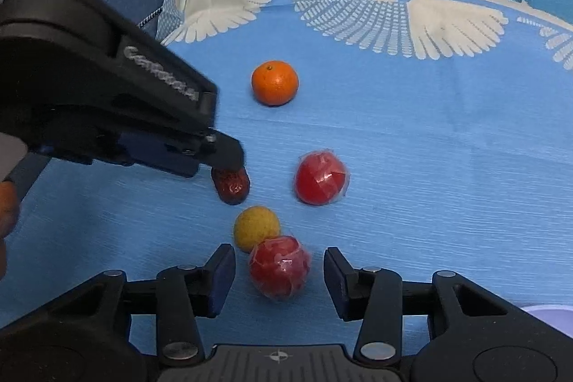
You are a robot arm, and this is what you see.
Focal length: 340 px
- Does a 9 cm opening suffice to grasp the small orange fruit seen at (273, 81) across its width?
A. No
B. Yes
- B.
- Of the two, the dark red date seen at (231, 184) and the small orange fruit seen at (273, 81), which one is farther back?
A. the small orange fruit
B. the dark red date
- A.
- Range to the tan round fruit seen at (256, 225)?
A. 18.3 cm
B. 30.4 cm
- A.
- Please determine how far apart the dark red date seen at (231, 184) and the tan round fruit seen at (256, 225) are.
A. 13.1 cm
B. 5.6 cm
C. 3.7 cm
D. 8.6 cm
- C.
